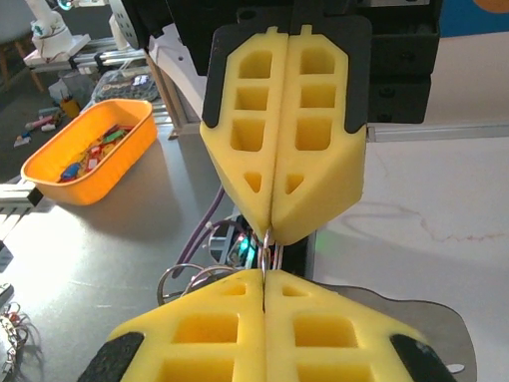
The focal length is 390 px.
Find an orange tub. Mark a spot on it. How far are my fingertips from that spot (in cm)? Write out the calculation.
Where the fingertips would meet: at (266, 289), depth ≈ 9.4 cm
Orange tub: at (44, 169), depth ≈ 70.9 cm
Forward = object depth - fingertip depth = 70.9 - 9.4 = 61.5 cm
Right of the fingertips ≈ -39.5 cm
Down from the fingertips ≈ 0.2 cm
Straight-line distance = √(forward² + right² + down²) = √(61.5² + (-39.5)² + 0.2²) = 73.1 cm
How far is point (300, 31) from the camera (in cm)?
12.6
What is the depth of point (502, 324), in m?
0.403
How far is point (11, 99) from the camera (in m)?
3.068
